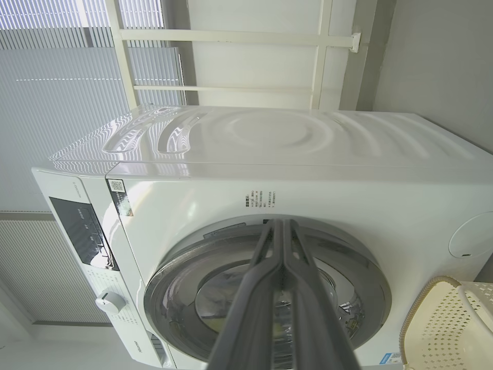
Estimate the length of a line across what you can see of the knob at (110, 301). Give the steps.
Real size: about 5.3 cm
Endpoints: (100, 294), (121, 310)
Apparent size = sqrt((121 - 100)^2 + (310 - 294)^2) = 26 px
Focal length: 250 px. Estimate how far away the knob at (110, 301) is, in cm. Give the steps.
Distance = focal length * real size / apparent size = 250 * 5.3 / 26 = 51.0 cm
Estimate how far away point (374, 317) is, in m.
0.467
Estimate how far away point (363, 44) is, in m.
0.902
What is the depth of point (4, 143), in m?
1.140
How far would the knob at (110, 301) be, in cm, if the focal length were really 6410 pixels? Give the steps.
Distance = focal length * real size / apparent size = 6410 * 5.3 / 26 = 1306.7 cm
